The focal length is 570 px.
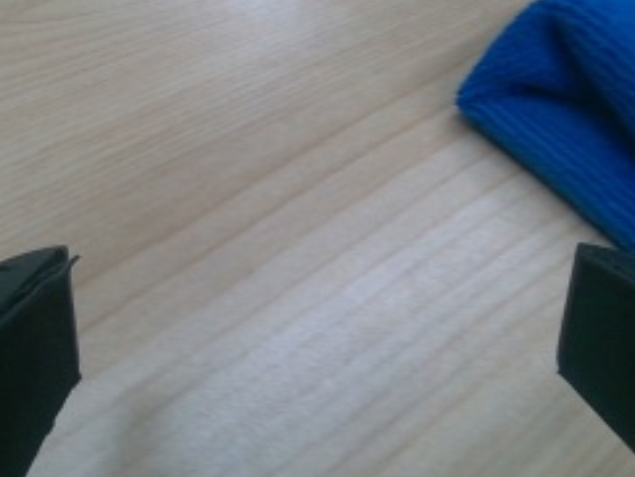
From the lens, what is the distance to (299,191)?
154mm

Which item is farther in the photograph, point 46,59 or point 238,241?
point 46,59

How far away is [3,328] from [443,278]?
104 mm

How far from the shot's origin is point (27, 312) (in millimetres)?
74

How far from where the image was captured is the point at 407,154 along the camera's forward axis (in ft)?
0.537

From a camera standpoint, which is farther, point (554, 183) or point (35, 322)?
point (554, 183)

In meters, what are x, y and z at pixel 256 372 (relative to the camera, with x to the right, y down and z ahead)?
(-0.014, 0.030, 0.128)

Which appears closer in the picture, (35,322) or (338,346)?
(35,322)

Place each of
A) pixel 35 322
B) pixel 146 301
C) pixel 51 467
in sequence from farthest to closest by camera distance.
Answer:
pixel 146 301 → pixel 51 467 → pixel 35 322

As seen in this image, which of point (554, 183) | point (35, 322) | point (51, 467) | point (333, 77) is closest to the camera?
point (35, 322)

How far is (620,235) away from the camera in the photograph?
0.149 m

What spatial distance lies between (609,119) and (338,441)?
10.5 cm

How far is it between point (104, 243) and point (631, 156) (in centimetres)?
13.3

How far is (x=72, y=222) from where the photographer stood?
143 mm

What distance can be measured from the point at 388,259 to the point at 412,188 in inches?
0.92

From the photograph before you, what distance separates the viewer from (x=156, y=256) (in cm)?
14.0

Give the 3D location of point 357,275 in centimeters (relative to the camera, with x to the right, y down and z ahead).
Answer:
(0.9, 0.9, 14.3)

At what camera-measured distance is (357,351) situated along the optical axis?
133mm

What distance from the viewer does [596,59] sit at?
0.470ft

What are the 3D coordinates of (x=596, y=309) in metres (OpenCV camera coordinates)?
(0.041, 0.011, 0.090)

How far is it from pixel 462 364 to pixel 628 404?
0.166 ft

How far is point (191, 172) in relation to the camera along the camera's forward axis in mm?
154

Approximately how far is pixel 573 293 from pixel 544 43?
80 millimetres
